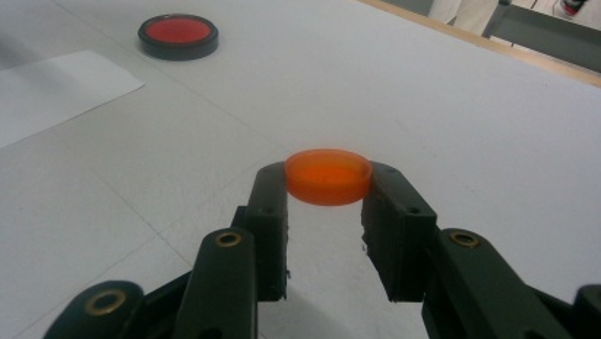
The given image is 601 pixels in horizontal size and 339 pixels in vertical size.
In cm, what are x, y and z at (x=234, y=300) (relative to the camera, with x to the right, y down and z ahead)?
(-1.1, 2.2, 5.3)

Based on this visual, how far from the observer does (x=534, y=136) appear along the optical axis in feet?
0.823

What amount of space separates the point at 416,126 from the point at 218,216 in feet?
0.533

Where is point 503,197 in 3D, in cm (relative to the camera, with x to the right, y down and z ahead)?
(12.8, 1.8, 20.0)

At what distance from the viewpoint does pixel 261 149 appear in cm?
20.6

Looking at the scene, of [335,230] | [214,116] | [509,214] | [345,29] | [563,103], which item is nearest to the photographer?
[335,230]

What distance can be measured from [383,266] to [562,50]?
1509mm

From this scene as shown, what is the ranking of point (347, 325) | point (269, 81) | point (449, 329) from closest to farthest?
1. point (449, 329)
2. point (347, 325)
3. point (269, 81)

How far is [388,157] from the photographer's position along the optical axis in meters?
0.215

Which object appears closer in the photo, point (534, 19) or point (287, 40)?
point (287, 40)

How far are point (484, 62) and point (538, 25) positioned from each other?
1216mm

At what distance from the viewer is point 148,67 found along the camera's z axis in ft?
0.843

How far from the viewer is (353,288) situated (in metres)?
0.148

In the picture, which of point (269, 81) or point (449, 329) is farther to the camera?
point (269, 81)

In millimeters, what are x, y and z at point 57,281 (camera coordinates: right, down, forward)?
(-105, 48, 134)

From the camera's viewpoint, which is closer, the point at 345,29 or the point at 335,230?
the point at 335,230

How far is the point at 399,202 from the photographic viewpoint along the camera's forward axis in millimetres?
78

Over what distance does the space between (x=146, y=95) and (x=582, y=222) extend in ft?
0.979

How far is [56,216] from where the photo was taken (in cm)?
15.5

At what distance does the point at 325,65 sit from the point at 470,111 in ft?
0.431

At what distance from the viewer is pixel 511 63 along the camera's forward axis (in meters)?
0.342

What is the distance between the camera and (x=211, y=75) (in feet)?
0.853

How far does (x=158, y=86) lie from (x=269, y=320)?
0.192 metres
